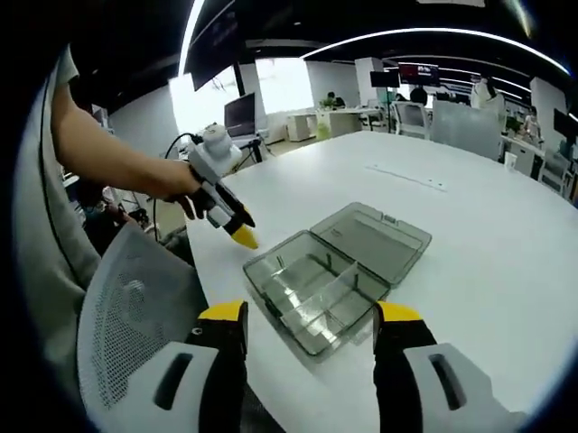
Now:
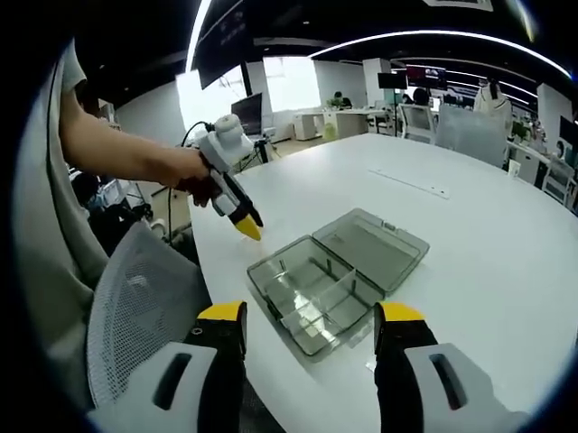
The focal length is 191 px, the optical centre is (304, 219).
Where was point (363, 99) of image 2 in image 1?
[356, 99]
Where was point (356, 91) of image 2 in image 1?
[348, 91]
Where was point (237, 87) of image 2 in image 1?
[230, 89]
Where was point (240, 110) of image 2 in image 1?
[233, 111]
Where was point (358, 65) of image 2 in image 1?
[351, 65]
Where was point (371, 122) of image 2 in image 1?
[364, 121]
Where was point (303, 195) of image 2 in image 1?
[299, 192]
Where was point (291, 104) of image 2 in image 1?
[284, 105]
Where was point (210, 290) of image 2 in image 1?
[205, 292]
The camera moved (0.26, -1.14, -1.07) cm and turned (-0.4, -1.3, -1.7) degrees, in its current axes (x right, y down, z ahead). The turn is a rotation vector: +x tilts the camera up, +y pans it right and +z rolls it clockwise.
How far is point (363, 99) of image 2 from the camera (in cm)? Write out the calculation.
Same point in image 1: (356, 99)
Lens distortion: too large to triangulate
Estimated depth ~ 540.4 cm
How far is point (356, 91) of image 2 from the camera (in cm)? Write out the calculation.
Same point in image 1: (348, 91)
Lens distortion: too large to triangulate
Estimated depth ~ 508.5 cm
